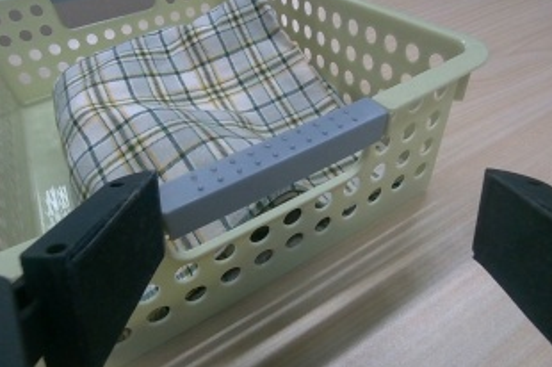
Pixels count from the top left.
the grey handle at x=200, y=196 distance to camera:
10 centimetres
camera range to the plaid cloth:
24 centimetres
